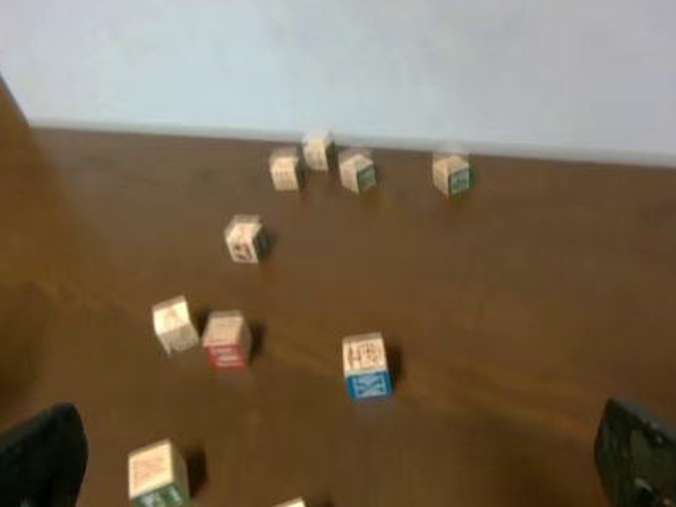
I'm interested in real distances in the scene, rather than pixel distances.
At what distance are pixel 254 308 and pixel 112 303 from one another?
6.18 inches

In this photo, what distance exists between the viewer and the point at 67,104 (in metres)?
0.903

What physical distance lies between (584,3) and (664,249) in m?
0.227

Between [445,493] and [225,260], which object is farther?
[225,260]

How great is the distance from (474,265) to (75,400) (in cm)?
36.2

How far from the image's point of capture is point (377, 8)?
1.791 ft

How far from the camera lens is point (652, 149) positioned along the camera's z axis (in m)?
0.518

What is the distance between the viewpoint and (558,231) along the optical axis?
0.480 metres

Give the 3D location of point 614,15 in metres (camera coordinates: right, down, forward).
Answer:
(0.244, -0.210, 0.457)

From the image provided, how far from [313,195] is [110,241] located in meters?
0.245

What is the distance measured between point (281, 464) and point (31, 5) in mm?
802

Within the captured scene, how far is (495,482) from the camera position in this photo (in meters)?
0.317

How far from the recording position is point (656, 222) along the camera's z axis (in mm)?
466

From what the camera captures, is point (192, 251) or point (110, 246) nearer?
point (192, 251)

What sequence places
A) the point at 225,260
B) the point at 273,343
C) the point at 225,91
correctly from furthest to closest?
1. the point at 225,91
2. the point at 225,260
3. the point at 273,343

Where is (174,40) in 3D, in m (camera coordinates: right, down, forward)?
(-0.222, -0.289, 0.697)

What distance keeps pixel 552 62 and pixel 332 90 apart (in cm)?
25.4

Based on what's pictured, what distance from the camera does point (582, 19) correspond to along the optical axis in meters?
0.471

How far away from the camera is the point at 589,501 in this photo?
0.299 metres

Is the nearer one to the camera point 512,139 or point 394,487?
point 394,487

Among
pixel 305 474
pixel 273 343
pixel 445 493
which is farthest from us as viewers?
pixel 273 343

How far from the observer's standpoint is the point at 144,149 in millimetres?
790

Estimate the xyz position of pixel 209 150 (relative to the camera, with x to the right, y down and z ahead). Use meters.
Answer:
(-0.185, -0.148, 0.743)
